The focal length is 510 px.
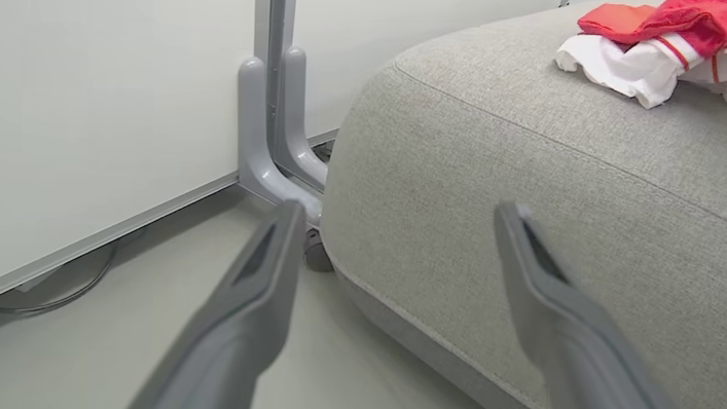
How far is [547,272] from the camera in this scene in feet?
0.265

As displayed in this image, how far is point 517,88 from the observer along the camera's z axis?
0.395 meters

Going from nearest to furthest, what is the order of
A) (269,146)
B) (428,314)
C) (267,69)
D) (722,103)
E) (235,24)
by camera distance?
(722,103) → (428,314) → (235,24) → (267,69) → (269,146)

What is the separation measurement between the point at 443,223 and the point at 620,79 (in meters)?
0.184

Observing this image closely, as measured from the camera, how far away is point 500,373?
1.413 feet

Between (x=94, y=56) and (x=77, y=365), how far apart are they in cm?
31.7

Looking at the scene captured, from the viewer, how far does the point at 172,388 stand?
0.229ft

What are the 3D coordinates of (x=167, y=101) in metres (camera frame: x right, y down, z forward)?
(-0.220, -0.117, 0.581)

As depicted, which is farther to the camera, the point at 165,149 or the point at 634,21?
the point at 165,149

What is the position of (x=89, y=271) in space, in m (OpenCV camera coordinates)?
(-0.334, 0.082, 0.650)

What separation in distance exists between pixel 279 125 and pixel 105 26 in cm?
29.3

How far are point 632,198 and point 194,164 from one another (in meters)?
0.524

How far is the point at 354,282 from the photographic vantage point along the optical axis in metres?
0.530

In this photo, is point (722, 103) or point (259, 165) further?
point (259, 165)

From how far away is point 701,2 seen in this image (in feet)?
1.103

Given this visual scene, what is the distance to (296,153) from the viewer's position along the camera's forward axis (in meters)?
0.781

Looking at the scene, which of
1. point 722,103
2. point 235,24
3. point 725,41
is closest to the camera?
point 725,41

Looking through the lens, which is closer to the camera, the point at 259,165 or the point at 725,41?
the point at 725,41

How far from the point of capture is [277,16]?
0.654m

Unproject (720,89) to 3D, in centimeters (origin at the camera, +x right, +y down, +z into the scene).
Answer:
(28.9, -9.3, 37.2)

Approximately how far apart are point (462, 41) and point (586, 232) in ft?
0.771

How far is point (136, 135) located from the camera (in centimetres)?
57.1

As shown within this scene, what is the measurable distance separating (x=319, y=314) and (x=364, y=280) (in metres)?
0.151
